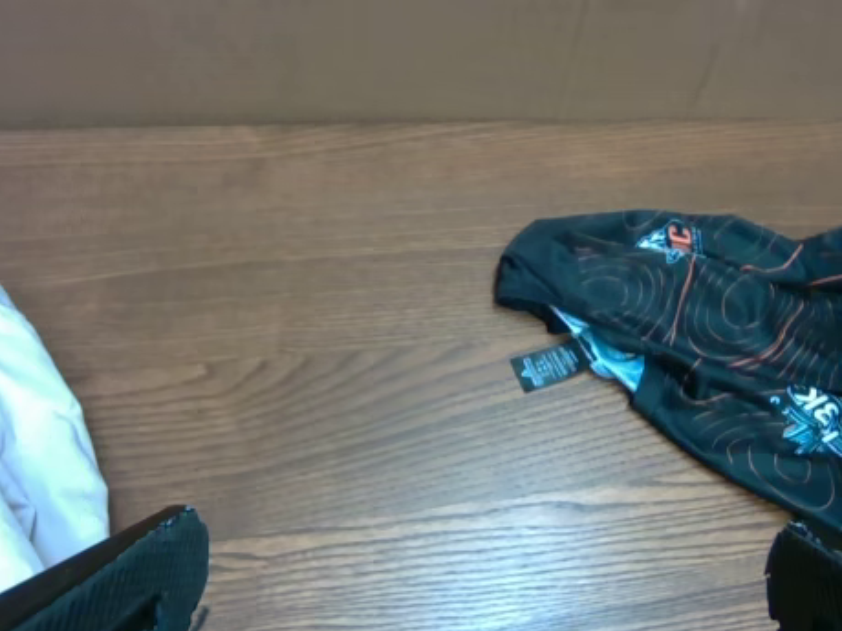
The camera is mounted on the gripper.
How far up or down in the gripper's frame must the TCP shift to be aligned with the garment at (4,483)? down: 5.3in
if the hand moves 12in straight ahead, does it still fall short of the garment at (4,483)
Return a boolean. false
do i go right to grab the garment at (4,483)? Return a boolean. false
